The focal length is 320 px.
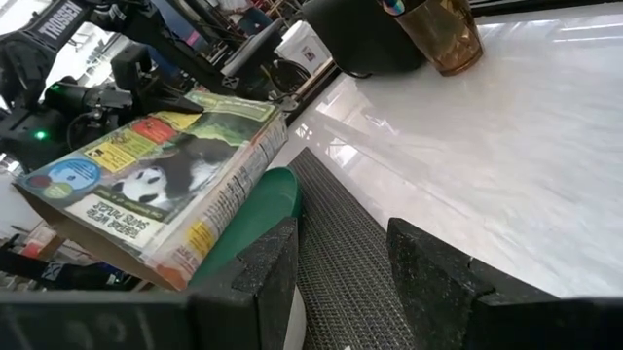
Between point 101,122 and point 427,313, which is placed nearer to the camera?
point 427,313

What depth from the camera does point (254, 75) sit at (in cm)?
128.9

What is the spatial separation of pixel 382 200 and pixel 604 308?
351 mm

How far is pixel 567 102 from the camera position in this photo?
0.29 m

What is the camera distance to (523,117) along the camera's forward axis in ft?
1.04

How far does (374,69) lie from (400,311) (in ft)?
1.47

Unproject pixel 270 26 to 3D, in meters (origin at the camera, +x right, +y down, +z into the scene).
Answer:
(-0.182, -0.605, 1.254)

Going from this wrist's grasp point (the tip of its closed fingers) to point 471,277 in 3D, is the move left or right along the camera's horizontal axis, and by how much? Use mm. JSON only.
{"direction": "right", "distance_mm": 21}

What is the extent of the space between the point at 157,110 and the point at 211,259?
0.922ft

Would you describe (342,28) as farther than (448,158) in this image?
Yes

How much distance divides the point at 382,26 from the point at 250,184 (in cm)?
30.8

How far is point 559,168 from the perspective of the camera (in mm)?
260

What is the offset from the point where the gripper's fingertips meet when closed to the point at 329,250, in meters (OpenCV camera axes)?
(0.006, 0.070, 0.277)

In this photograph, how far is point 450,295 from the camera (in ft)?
0.21

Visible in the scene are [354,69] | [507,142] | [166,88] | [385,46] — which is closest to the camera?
[507,142]

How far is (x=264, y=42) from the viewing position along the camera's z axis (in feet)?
4.02

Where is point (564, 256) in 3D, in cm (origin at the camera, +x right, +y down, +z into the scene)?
(17.4, 5.5, 21.9)

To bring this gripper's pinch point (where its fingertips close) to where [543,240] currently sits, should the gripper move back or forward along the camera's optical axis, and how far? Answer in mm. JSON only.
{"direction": "forward", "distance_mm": 125}

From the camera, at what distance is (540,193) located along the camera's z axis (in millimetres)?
256

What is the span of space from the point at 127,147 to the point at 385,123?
0.35m

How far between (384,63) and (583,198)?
38.3cm

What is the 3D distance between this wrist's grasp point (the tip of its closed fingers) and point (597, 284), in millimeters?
195

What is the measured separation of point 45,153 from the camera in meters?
0.38

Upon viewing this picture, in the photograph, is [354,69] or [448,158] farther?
[354,69]

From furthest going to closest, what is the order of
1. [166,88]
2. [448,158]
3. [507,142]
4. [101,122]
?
[166,88]
[101,122]
[448,158]
[507,142]

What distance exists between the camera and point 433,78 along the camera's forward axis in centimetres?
47.5

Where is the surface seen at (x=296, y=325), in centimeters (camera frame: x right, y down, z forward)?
(-1.9, 14.2, 30.3)
